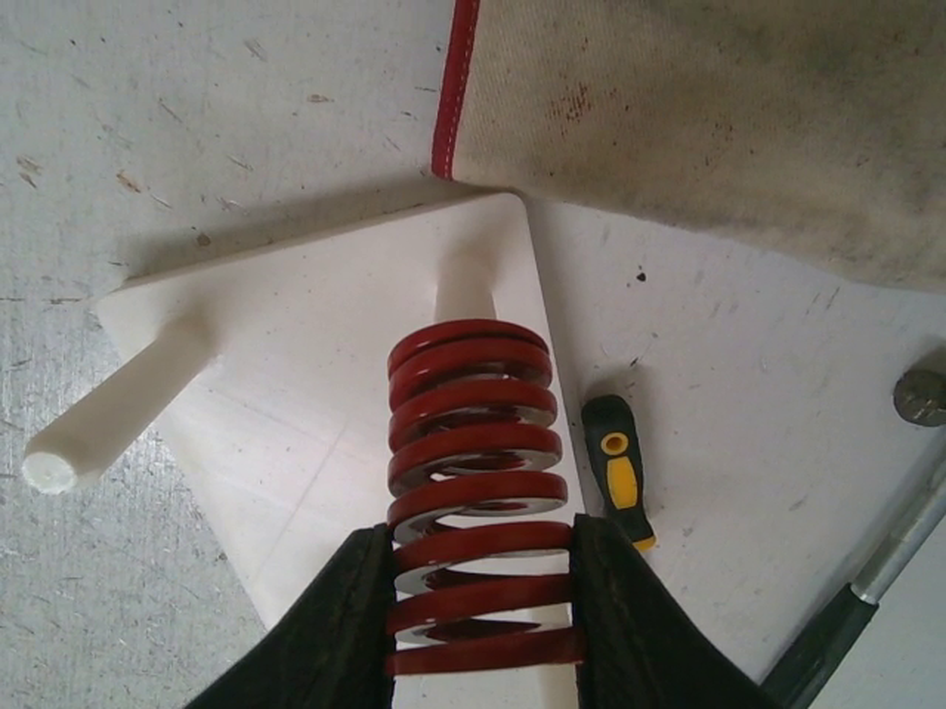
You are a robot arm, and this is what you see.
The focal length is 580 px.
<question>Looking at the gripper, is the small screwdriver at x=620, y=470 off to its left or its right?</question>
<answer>Right, that's it.</answer>
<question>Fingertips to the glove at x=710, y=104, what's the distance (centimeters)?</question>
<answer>Distance is 11.7 centimeters.</answer>
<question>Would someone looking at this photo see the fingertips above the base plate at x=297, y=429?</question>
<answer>No.</answer>
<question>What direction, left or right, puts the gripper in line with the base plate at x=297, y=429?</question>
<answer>Should be left.</answer>
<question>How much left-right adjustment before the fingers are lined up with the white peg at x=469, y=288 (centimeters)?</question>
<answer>Around 0.2 centimeters to the left.</answer>
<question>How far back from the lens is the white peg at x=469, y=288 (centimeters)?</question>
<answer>About 14.3 centimeters.</answer>
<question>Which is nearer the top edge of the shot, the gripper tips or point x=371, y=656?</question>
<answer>The gripper tips are nearer the top of the shot than point x=371, y=656.</answer>
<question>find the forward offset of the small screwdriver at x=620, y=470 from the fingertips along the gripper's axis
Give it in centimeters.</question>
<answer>Looks like 7.6 centimeters.</answer>
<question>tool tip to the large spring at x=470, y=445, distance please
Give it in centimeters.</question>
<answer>It's 1.9 centimeters.</answer>
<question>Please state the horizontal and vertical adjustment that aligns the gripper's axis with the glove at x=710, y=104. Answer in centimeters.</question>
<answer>The alignment correction needed for the glove at x=710, y=104 in the gripper's own frame is 5.6 centimeters to the right and 6.4 centimeters up.</answer>
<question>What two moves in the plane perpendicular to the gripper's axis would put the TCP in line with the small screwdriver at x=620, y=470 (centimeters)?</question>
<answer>You'd move 4.6 centimeters to the right and 4.3 centimeters down.</answer>
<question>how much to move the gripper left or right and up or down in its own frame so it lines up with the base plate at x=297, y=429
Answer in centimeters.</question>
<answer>The sideways and vertical offset from the gripper's axis to the base plate at x=297, y=429 is 5.7 centimeters to the left and 3.1 centimeters down.</answer>
